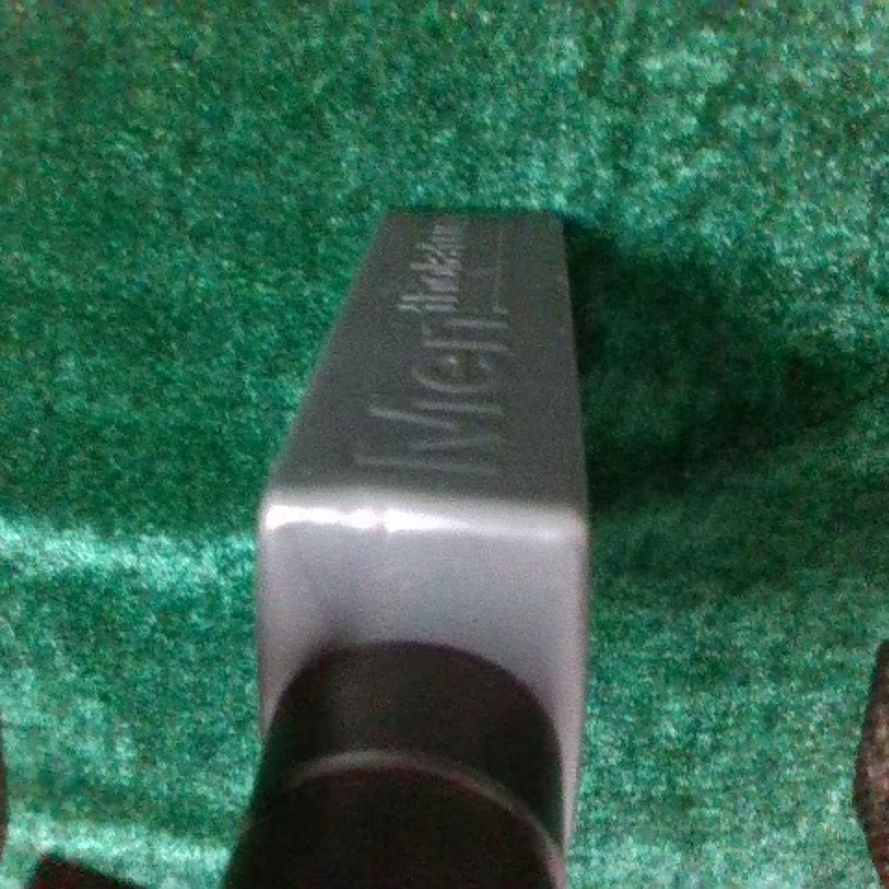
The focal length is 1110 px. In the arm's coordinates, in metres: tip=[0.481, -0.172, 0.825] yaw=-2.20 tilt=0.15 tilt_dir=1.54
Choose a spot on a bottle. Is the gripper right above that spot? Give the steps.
Bottle: at (439, 389)
Going straight down, the gripper lands at: (479, 366)
Error right in the image ~ -0.002 m
Error up in the image ~ 0.030 m, after correcting for the viewing angle (in raw pixels, the point is below the landing spot)
Image right, in the arm's axes = (cos(yaw), sin(yaw)) = (cos(-2.20), sin(-2.20)) = (-0.589, -0.808)
Image up, in the arm's axes = (-sin(yaw), cos(yaw)) = (0.808, -0.589)
Move = error right * image right + error up * image up = -0.002 * (-0.589, -0.808) + 0.030 * (0.808, -0.589) = (0.025, -0.016) m
Goal = tip + move = (0.481, -0.172) + (0.025, -0.016) = (0.506, -0.188) m
Distance to move = sqrt(0.025**2 + (-0.016)**2) = 0.030 m
Lined up (within 0.02 m)? 0.030 >= 0.02, so no
